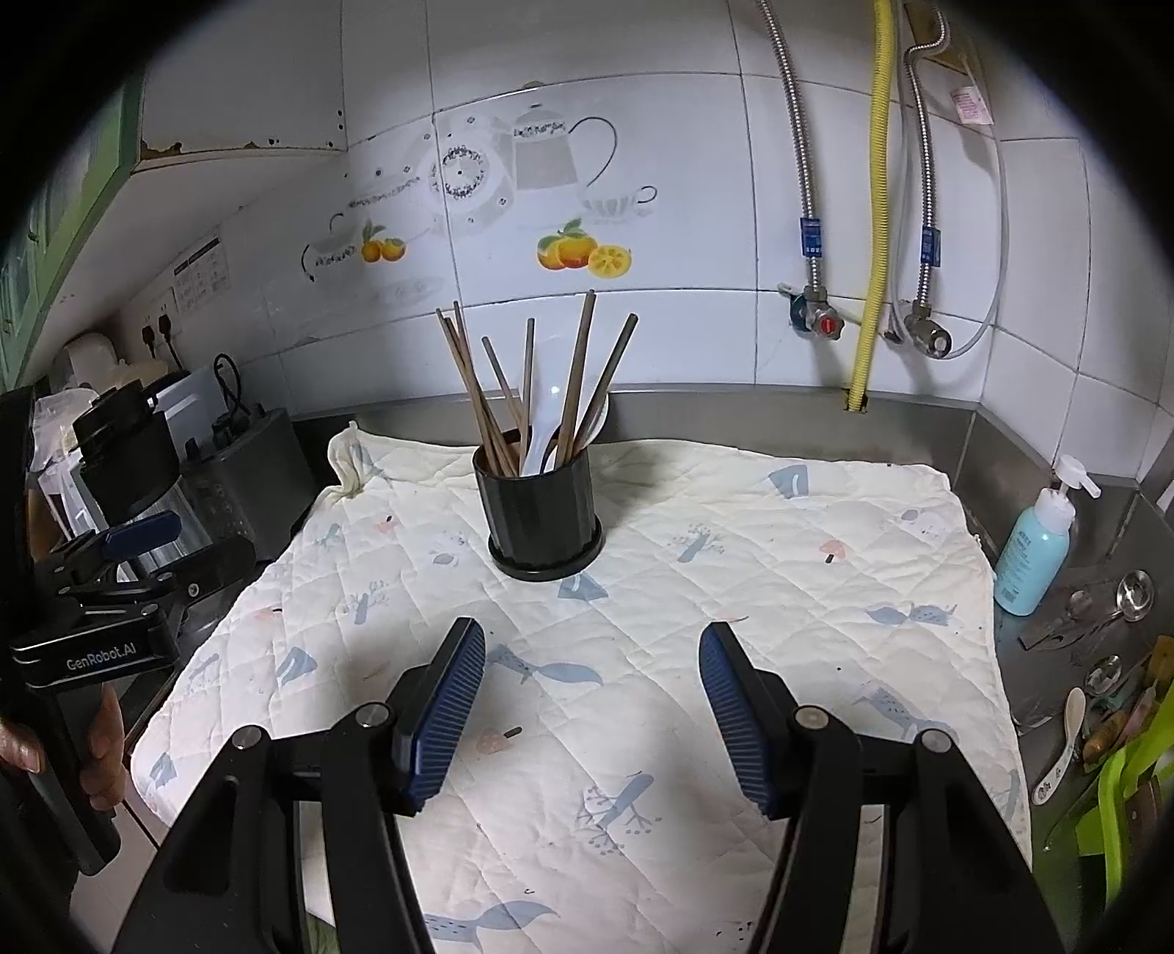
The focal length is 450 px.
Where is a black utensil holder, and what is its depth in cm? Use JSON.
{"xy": [544, 525], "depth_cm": 38.2}
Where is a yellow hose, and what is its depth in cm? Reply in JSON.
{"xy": [878, 223], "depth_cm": 30.6}
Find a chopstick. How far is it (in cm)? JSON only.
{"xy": [629, 326], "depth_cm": 34.0}
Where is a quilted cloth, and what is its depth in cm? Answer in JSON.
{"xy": [593, 820], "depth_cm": 22.6}
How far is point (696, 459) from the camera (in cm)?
49.0
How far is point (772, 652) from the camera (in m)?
0.32
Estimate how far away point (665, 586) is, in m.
0.39
